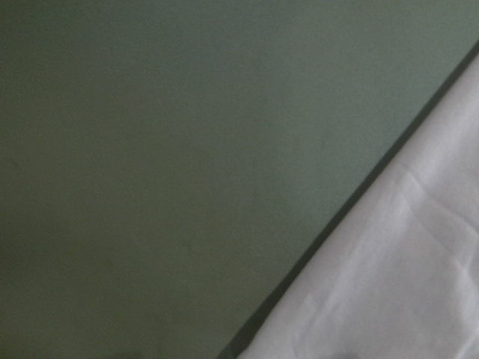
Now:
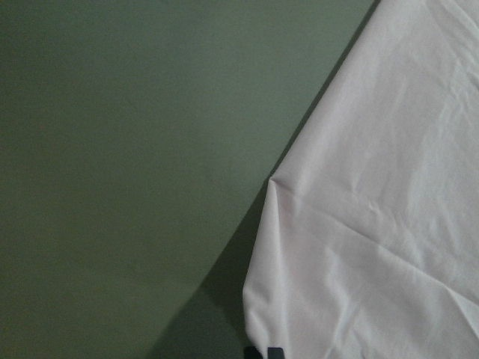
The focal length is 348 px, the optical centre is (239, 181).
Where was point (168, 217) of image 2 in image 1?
[242, 196]
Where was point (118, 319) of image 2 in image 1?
[164, 312]
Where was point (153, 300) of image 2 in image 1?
[209, 296]
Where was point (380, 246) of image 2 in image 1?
out of view
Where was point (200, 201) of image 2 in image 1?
[284, 184]
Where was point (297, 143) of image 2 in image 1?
[416, 130]
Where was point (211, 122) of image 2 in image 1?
[312, 88]
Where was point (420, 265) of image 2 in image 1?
out of view
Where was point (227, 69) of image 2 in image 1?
[340, 27]
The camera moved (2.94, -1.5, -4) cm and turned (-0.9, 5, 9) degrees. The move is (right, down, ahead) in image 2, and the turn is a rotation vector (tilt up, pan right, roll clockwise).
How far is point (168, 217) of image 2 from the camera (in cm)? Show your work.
Match in image 1: (242, 196)
Lens distortion: small
Without the rotation = (242, 196) rotated by (0.9, -5, -9) degrees = (214, 192)
Shift in x = 214 - 168 = 46 px
Pixels from centre = 214 - 239 = -25 px
Depth = (focal length * move right - pixels from centre * move ahead) / shift = (348 * 2.94 - (-25) * (-4)) / 46 = (1023.12 - 100) / 46 = 923.12 / 46 = 20.1 cm
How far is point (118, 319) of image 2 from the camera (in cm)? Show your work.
Match in image 1: (164, 312)
Lens distortion: small
Without the rotation = (164, 312) rotated by (0.9, -5, -9) degrees = (154, 321)
Shift in x = 154 - 118 = 36 px
Pixels from centre = 154 - 239 = -85 px
Depth = (focal length * move right - pixels from centre * move ahead) / shift = (348 * 2.94 - (-85) * (-4)) / 36 = (1023.12 - 340) / 36 = 683.12 / 36 = 19.0 cm
